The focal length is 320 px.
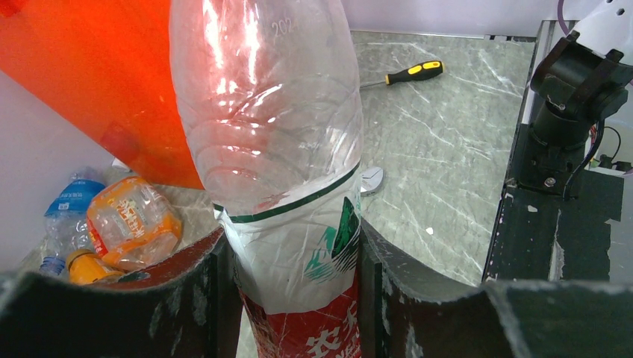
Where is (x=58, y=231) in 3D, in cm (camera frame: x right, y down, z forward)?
(-43.4, 8.5, 53.7)

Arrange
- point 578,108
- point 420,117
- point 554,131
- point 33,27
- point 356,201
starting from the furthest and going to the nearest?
point 420,117 > point 554,131 > point 578,108 > point 33,27 > point 356,201

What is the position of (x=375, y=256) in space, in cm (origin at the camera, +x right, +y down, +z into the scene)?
(1.7, 2.2, 9.4)

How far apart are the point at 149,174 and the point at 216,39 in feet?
1.857

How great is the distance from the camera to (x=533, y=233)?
39.3 cm

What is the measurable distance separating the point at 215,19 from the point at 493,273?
412 millimetres

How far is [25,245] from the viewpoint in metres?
0.568

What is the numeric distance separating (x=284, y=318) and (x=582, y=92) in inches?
16.16

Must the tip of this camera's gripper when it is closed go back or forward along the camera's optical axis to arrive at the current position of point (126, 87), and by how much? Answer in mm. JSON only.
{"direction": "forward", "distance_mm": 210}

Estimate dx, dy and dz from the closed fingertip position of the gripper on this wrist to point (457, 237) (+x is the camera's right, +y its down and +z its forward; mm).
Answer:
(190, 56, 266)

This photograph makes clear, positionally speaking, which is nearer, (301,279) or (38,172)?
(301,279)

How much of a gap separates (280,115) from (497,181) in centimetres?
44.9

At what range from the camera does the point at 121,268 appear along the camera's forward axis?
456mm

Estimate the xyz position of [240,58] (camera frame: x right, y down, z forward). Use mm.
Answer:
(-18, -29, 77)

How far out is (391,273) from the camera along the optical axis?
0.080 meters

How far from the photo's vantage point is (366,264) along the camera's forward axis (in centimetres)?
10.2

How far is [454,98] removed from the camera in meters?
0.549

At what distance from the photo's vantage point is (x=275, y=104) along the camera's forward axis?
80 millimetres

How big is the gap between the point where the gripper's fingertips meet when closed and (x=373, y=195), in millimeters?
341

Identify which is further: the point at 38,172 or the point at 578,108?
the point at 38,172

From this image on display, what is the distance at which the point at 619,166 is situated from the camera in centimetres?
41.5

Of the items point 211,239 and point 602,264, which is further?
point 602,264

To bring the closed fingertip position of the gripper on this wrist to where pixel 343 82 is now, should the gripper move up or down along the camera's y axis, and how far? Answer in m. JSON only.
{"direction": "up", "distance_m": 0.044}

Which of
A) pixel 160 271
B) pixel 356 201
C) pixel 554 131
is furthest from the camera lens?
pixel 554 131

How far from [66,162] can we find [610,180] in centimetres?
86.1

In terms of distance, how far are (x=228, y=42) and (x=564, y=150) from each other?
0.506 m

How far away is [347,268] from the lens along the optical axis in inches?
4.04
